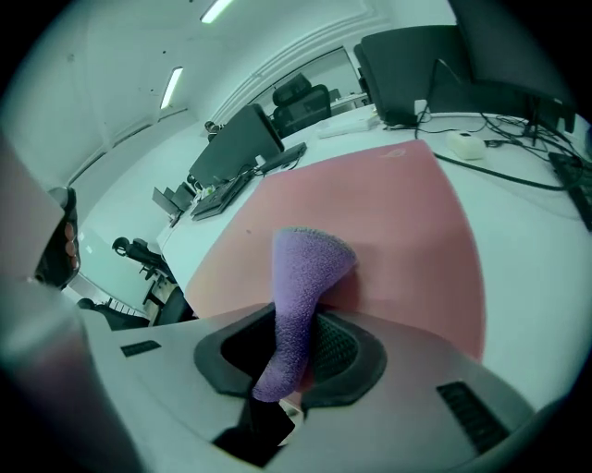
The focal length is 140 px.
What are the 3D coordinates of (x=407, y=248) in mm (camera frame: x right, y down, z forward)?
(103, 14, 107)

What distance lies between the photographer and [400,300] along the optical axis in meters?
0.09

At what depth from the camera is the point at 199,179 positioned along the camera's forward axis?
892 millimetres

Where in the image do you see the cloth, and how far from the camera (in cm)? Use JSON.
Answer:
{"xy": [303, 277], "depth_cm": 8.4}

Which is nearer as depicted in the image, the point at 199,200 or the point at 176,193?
the point at 199,200

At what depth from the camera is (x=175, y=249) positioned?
549mm

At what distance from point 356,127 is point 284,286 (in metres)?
0.49

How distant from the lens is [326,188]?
0.758 feet

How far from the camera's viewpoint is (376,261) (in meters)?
0.12

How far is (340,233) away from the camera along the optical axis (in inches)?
6.23

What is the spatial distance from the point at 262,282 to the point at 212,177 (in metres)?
0.94

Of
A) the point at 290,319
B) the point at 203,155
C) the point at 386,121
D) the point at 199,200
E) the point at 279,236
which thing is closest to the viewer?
the point at 290,319

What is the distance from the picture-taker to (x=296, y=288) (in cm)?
8.2

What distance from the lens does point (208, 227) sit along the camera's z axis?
0.45 meters

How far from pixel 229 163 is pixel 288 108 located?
730 millimetres

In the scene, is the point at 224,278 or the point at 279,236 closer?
the point at 279,236

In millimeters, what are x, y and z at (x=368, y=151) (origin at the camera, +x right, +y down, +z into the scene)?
(154, -173, 247)

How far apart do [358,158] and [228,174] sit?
2.456ft
